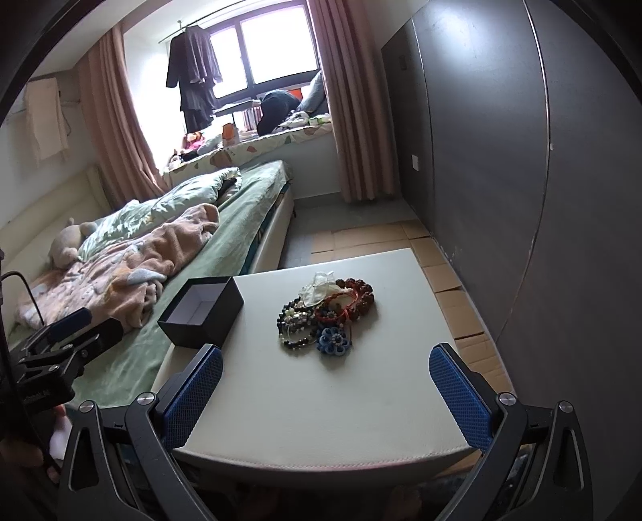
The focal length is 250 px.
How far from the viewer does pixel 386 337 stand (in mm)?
310

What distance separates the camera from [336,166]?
1742mm

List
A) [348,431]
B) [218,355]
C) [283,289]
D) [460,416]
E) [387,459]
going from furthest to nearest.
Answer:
[283,289] > [348,431] > [387,459] > [218,355] > [460,416]

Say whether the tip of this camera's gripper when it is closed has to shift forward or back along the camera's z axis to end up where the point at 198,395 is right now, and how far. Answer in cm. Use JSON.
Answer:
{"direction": "back", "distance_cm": 4.9}

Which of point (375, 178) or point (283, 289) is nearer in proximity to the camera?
point (283, 289)

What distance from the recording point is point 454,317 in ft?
2.722

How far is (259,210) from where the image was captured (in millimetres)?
997

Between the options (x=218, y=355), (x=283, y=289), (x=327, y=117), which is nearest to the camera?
(x=218, y=355)

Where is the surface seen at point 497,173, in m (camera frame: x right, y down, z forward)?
(0.505, -0.300, 0.548)

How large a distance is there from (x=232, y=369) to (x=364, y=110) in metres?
1.665

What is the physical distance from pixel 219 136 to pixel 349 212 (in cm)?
163.0

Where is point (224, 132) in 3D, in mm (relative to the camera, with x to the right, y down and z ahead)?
(-816, -1162, 1642)

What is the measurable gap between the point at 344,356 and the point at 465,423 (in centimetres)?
24.2

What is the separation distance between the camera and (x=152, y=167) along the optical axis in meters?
1.634

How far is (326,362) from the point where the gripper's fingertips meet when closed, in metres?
0.186

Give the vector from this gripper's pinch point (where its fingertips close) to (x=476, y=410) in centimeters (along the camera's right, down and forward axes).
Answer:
(4.9, 0.9, -6.7)

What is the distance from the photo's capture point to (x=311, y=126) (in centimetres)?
156.8

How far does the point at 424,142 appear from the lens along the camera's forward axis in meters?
1.056

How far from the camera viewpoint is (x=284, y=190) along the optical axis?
1521mm

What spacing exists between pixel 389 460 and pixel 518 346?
2.058ft

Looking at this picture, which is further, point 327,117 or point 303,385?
point 327,117

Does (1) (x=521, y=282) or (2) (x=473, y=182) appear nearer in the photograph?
(1) (x=521, y=282)

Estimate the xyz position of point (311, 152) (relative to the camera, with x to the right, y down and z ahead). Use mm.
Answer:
(-98, -919, 1677)

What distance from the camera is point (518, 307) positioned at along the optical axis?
0.551 meters

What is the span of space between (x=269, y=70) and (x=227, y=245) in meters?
2.512

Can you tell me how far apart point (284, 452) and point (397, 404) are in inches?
5.19

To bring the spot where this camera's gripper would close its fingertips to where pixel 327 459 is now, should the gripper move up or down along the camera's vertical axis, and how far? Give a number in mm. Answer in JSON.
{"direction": "down", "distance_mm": 146}
